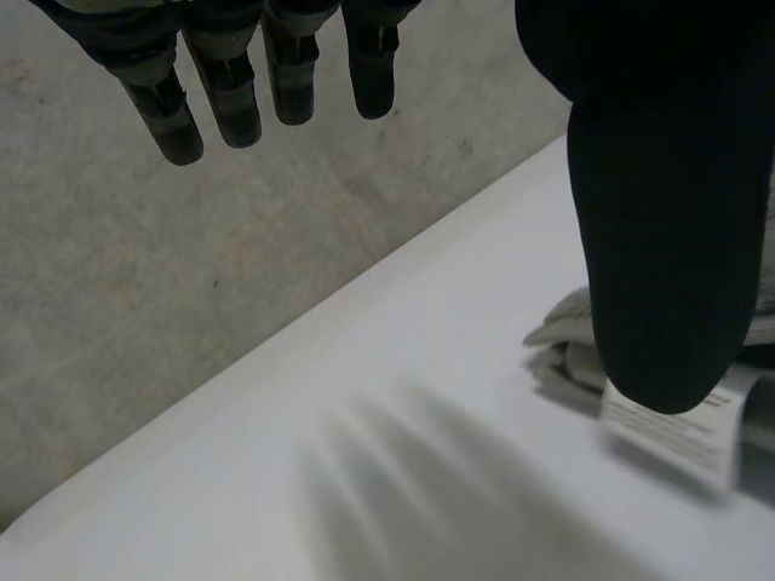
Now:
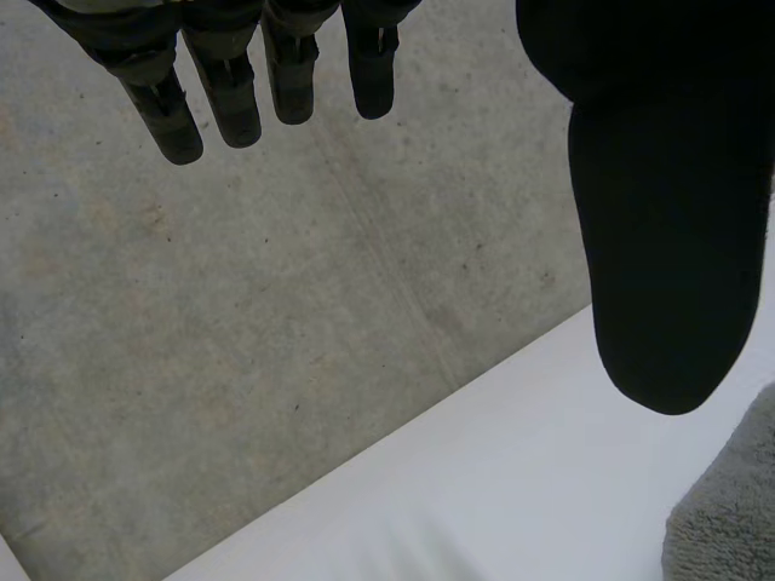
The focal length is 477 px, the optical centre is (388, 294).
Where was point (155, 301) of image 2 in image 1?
[37, 173]
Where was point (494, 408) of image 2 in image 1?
[415, 266]
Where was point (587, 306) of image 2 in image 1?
[508, 173]
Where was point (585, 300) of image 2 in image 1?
[504, 169]
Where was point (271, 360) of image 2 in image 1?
[182, 235]
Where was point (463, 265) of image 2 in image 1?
[380, 132]
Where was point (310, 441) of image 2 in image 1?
[233, 318]
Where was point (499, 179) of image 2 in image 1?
[414, 38]
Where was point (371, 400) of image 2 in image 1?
[293, 273]
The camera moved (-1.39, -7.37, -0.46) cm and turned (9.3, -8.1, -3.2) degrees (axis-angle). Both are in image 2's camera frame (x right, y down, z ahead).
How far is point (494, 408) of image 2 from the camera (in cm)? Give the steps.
Match in image 1: (415, 266)
Lens distortion: small
With the camera's turn undone = (415, 266) rotated by (-9.3, 8.1, 3.2) degrees = (483, 347)
Parallax in y = 347 - 408 = -61 px
Pixels from centre = 347 - 294 = 53 px
Depth = (focal length * move down - pixels from centre * move ahead) / parallax = (477 * (-7.37) - 53 * (-0.46)) / (-61) = (-3515.49 - (-24.38)) / (-61) = -3491.11 / (-61) = 57.2 cm
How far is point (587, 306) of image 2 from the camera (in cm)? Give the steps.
Match in image 1: (508, 173)
Lens distortion: small
With the camera's turn undone = (508, 173) rotated by (-9.3, 8.1, 3.2) degrees = (583, 258)
Parallax in y = 258 - 306 = -48 px
Pixels from centre = 258 - 294 = -36 px
Depth = (focal length * move down - pixels from centre * move ahead) / parallax = (477 * (-7.37) - (-36) * (-0.46)) / (-48) = (-3515.49 - 16.56) / (-48) = -3532.05 / (-48) = 73.6 cm
